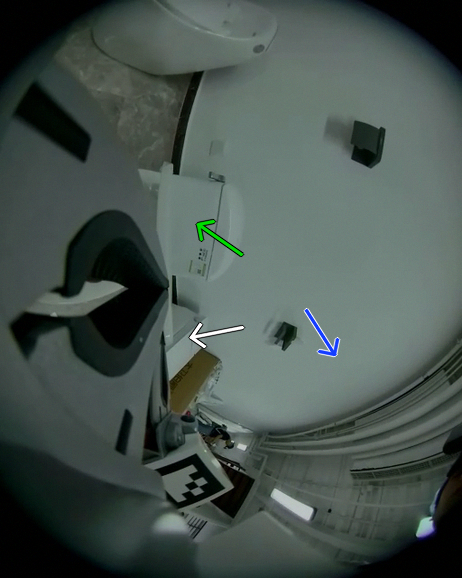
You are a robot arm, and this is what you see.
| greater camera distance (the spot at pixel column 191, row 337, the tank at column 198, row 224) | The spot at pixel column 191, row 337 |
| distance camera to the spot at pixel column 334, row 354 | 0.812 meters |
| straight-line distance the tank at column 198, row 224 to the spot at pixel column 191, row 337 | 0.770 meters |
